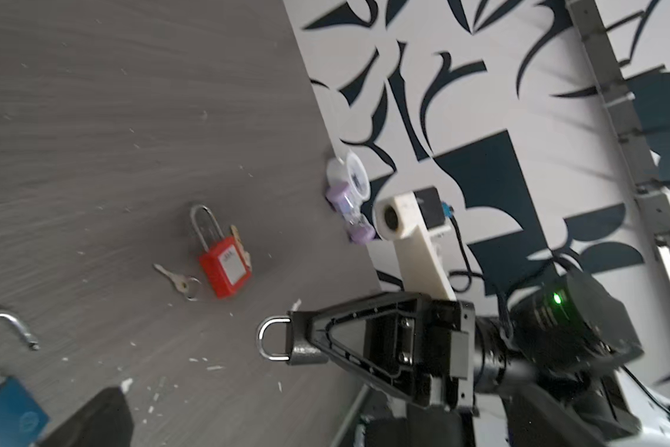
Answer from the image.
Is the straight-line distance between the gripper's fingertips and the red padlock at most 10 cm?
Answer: no
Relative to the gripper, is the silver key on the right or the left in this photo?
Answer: left
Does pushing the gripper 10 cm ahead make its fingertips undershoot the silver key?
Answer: yes
